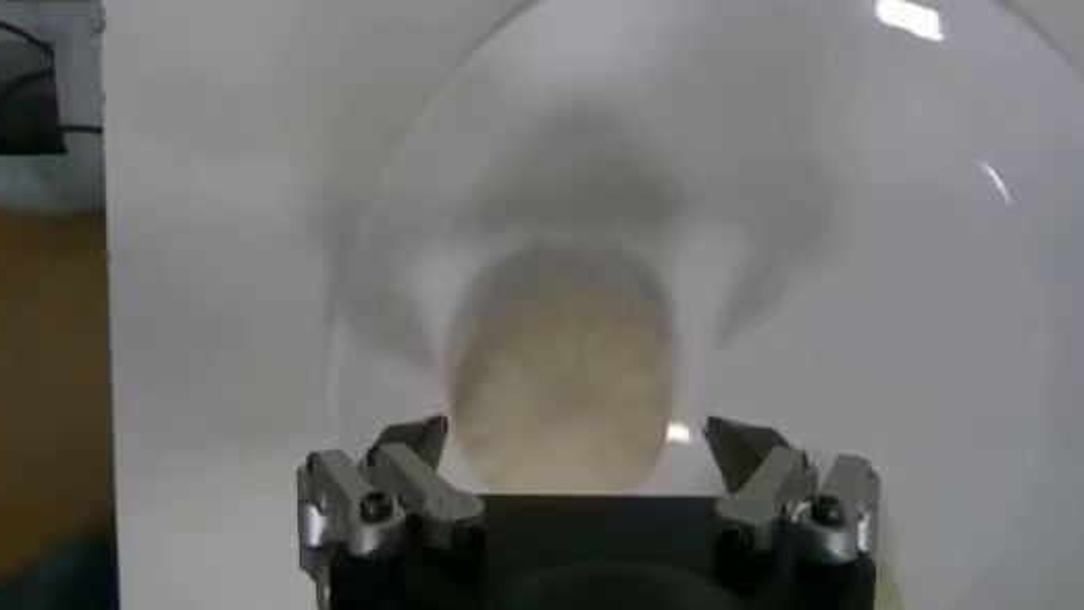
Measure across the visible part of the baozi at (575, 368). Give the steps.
Physical span ≈ 8.6 cm
Opposite edges: (448, 368), (673, 368)
Span in pixels = 673 - 448 = 225 px
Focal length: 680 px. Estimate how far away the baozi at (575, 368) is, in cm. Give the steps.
Distance = focal length · physical span / span in pixels = 680 · 8.6 / 225 = 26.0 cm
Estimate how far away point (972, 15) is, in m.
0.260
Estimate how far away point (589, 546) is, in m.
0.148
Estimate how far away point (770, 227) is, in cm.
26.5
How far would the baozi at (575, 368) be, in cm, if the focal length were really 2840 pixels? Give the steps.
Distance = focal length · physical span / span in pixels = 2840 · 8.6 / 225 = 108.6 cm
